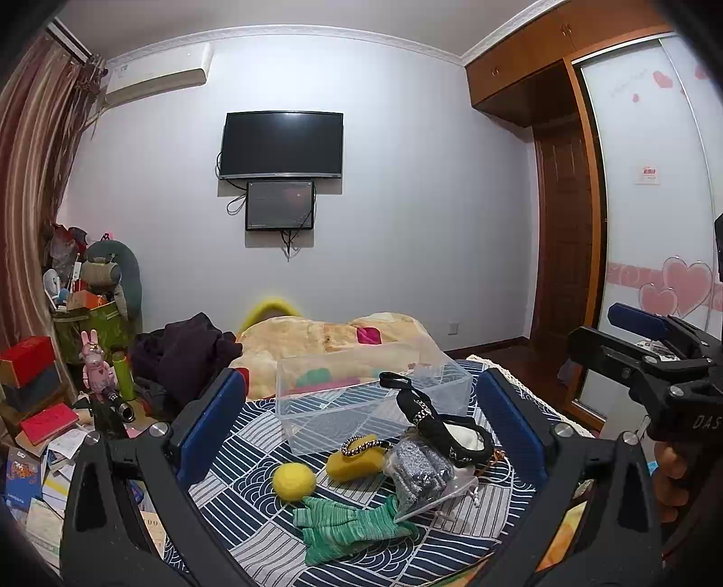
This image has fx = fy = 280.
(1) Quick check: how far is point (281, 487) from the black-and-white pouch at pixel (452, 434)?
(A) 183 mm
(B) 311 mm
Solution: (A) 183 mm
(2) What distance is the black-and-white pouch at pixel (452, 434) from the camera at?
(A) 72 mm
(B) 239 mm
(C) 436 mm
(D) 131 mm
Solution: (B) 239 mm
(3) How far is the yellow ball at pixel (294, 481) from where the picture was taken?
(A) 650 mm
(B) 387 mm
(C) 231 mm
Solution: (C) 231 mm
(4) Is the blue patterned cloth at pixel (253, 456) nearer the camera than the beige quilt at pixel (326, 337), or is it the reverse?
(A) the beige quilt
(B) the blue patterned cloth
Solution: (B) the blue patterned cloth
(5) How far is the yellow sponge at pixel (357, 461) from me, looking through this camera?
(A) 247 mm
(B) 119 mm
Solution: (A) 247 mm
(6) Depth reading at point (482, 352)?
(A) 2151 mm
(B) 1085 mm
Solution: (A) 2151 mm
(7) So how much further back is point (338, 217) than point (360, 444), then?
(A) 851 mm
(B) 1378 mm
Solution: (B) 1378 mm
(8) Tell me the distance from the viewpoint to point (518, 466).
(A) 68 mm
(B) 99 mm
Solution: (A) 68 mm
